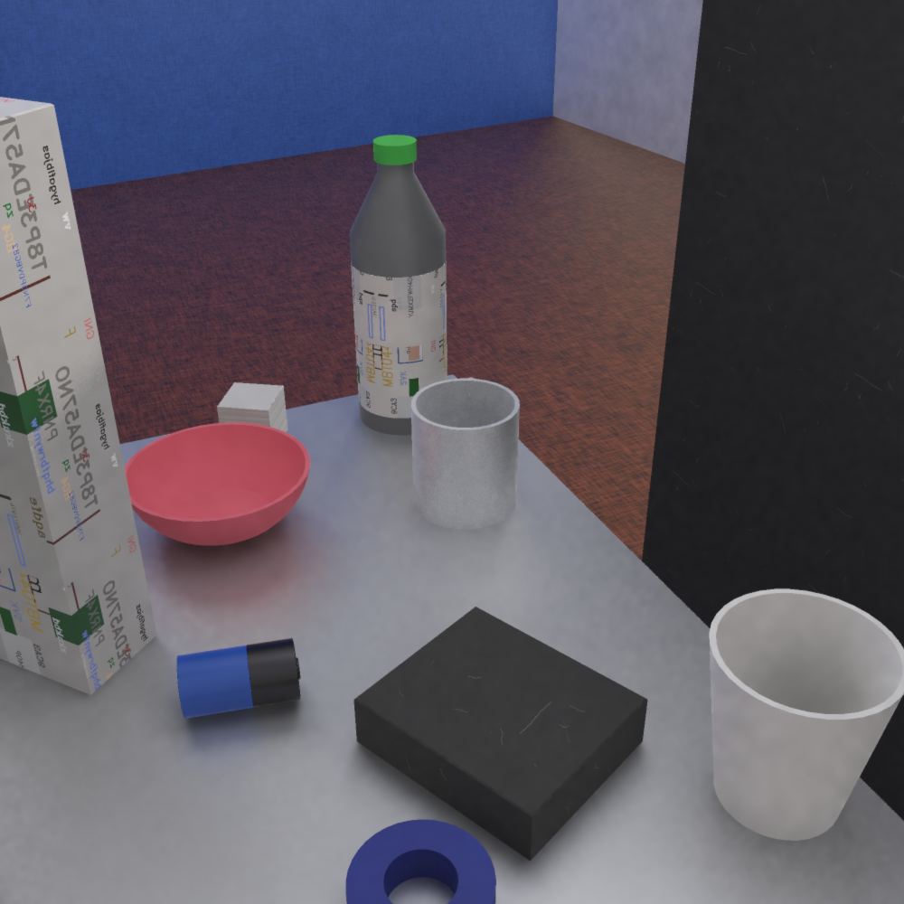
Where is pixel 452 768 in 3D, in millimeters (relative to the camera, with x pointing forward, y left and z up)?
(492, 0, -148)

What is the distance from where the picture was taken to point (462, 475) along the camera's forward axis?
0.68m

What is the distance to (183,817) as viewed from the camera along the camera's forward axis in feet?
1.65

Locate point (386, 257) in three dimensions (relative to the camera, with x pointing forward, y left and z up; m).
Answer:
(0.740, 0.046, 0.137)

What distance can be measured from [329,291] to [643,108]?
1663mm

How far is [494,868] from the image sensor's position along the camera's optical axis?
47.7 centimetres

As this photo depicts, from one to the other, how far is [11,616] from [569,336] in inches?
76.09

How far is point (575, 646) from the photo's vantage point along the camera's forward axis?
605mm

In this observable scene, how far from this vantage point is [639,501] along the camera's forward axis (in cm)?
182.3

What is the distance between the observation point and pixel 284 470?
2.401ft

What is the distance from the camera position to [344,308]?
254.6 cm

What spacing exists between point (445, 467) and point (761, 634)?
0.24m

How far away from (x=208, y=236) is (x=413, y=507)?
96.46 inches

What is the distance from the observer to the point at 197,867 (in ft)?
1.57

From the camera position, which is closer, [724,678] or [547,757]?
[724,678]

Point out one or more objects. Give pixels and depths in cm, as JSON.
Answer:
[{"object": "bottle", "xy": [397, 289], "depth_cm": 75.1}, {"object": "box", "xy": [501, 728], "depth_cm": 50.9}]

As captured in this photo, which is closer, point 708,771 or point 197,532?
point 708,771

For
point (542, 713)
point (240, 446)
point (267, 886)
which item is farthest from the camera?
point (240, 446)
